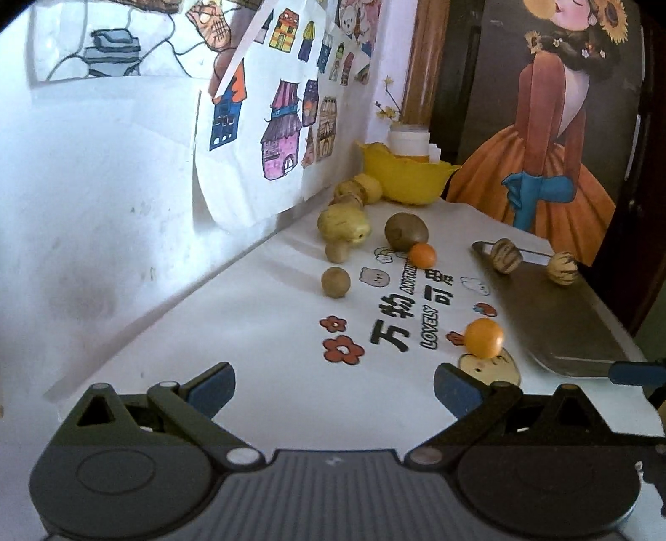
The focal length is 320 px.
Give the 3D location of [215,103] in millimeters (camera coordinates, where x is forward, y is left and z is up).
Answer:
(208, 91, 132)

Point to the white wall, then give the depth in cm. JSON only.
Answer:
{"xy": [100, 200], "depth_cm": 14.3}

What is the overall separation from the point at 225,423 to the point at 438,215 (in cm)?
55.4

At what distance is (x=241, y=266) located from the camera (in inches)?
11.79

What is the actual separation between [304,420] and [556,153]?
1.016 metres

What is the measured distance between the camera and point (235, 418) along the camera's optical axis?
6.13 inches

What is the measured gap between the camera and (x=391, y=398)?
0.190m

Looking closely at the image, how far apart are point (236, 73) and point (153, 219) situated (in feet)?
0.445

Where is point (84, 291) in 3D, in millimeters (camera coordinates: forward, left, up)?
(144, 150, -10)

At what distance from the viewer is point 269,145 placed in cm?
30.4

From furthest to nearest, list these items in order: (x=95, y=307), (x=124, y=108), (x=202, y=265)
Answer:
(x=202, y=265) > (x=95, y=307) > (x=124, y=108)

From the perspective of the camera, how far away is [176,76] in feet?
0.528

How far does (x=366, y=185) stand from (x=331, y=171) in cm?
7.3

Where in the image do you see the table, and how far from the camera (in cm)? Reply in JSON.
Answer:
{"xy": [265, 335], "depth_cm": 22.3}

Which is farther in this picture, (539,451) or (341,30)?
(341,30)

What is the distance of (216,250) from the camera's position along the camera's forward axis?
27.8cm

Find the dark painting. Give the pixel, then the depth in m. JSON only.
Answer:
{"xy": [555, 124], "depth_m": 0.697}

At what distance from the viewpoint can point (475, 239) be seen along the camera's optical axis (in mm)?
512

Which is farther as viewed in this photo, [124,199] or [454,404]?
[124,199]

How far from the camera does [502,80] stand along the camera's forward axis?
70.4 centimetres
